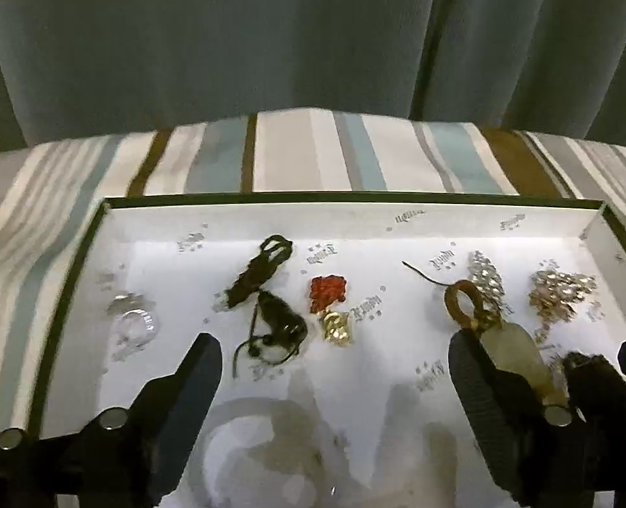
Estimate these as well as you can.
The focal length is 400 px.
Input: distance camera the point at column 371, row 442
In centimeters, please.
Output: 16 centimeters.
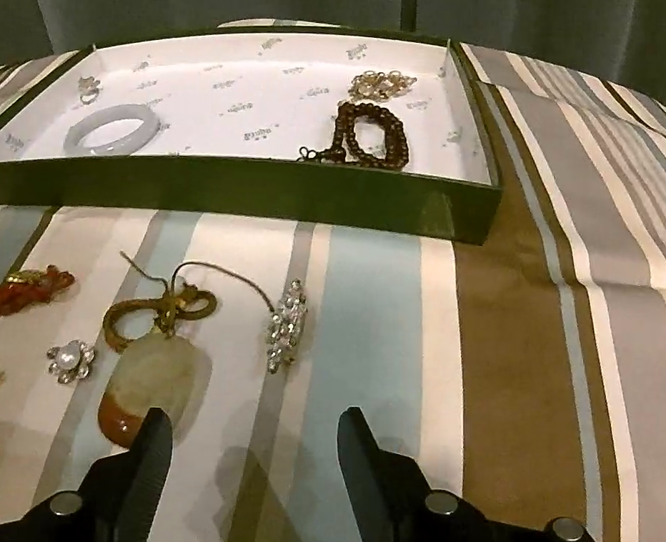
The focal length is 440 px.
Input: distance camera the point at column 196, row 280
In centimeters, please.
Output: 19 centimeters.
